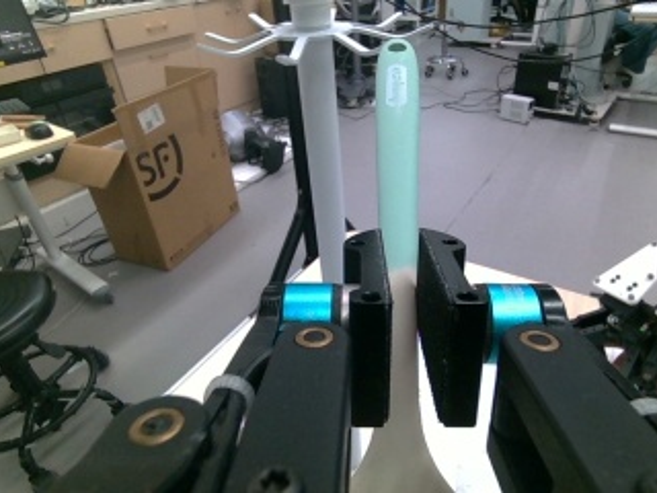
which one is more distant point (118, 292) or point (354, 202)
Point (354, 202).
which of point (17, 249) and point (530, 111) does the camera see from farther away
Point (530, 111).
What is the true 3D distance from point (354, 202) to point (17, 249) in cm?
156 cm.
distance from camera to point (280, 237) in cm?
202 cm.
Estimate how far from the lens point (639, 175) is. (Unit: cm)
221 cm.
